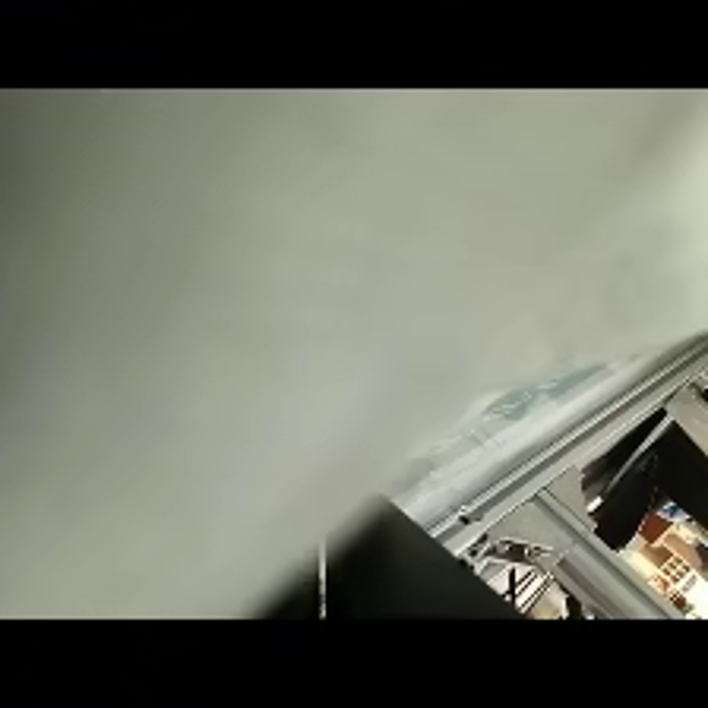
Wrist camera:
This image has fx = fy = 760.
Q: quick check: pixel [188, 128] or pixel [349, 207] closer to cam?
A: pixel [188, 128]
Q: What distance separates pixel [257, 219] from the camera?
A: approximately 4.2 inches
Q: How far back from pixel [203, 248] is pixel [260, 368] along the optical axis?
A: approximately 1.2 inches
